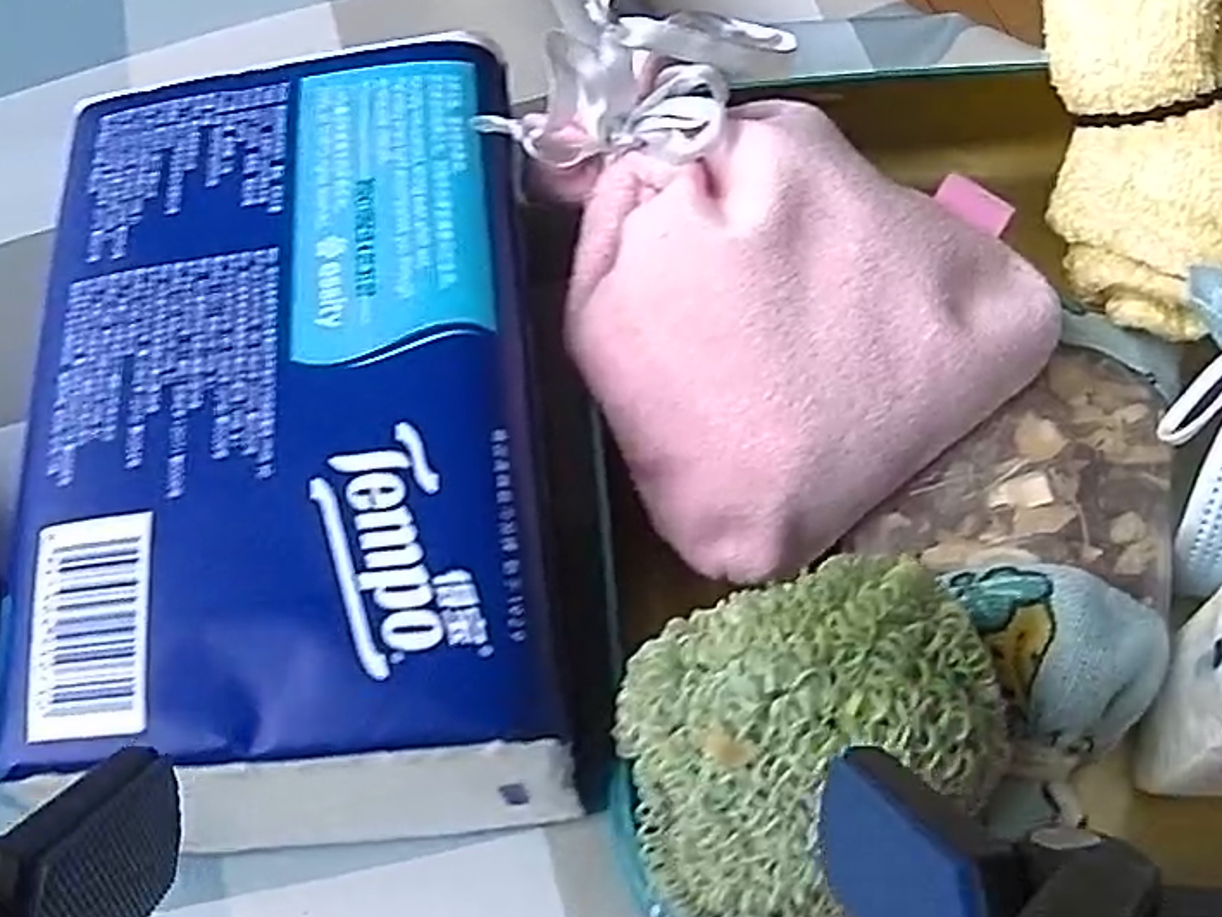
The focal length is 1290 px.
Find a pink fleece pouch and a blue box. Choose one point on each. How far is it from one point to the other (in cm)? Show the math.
Pink fleece pouch: pixel (788, 331), depth: about 21.7 cm
Blue box: pixel (281, 540), depth: about 20.4 cm
Gap in the image plane: about 9.1 cm
Depth gap = 21.7 - 20.4 = 1.3 cm
Straight-line distance = sqrt(gap in the image plane^2 + depth gap^2) = sqrt(9.1^2 + 1.3^2) = 9.2 cm
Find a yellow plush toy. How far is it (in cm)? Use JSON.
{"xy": [1200, 159], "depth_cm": 23.1}
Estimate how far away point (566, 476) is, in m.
0.235
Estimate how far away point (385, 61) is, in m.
0.259
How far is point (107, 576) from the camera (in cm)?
20.5
